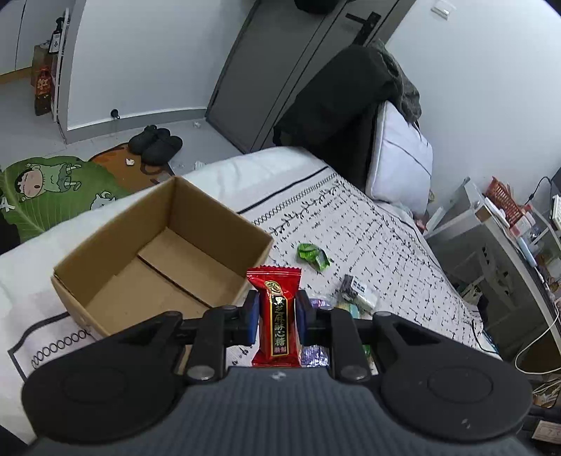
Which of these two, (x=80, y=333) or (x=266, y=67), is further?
(x=266, y=67)

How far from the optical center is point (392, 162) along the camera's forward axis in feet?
2.08

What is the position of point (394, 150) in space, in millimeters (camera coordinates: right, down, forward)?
(315, -225, 630)

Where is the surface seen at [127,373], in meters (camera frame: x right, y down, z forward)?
(-0.039, 0.037, 0.053)

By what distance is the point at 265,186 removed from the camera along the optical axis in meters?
0.51

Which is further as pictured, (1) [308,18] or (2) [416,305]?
(1) [308,18]

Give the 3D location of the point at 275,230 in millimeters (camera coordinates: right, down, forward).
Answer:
(-5, -7, 445)

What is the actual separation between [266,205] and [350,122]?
33.5 cm

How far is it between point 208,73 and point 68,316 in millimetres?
1469

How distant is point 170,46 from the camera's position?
0.93 m

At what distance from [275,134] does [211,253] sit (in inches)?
19.19

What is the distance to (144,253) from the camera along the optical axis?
309 millimetres

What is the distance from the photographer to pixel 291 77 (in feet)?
3.66

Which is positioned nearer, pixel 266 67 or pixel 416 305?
pixel 416 305

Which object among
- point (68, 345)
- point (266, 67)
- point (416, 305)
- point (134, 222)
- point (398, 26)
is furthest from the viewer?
point (266, 67)

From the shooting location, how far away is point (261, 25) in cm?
106.9

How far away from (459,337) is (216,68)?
1.65 metres

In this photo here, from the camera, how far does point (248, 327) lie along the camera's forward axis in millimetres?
96

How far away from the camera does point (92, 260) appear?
220 millimetres

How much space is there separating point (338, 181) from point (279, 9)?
3.567 feet

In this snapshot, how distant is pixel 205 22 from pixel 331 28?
61.6 centimetres

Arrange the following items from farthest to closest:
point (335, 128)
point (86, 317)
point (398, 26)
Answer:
point (398, 26) > point (335, 128) > point (86, 317)

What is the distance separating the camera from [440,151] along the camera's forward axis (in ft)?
2.80
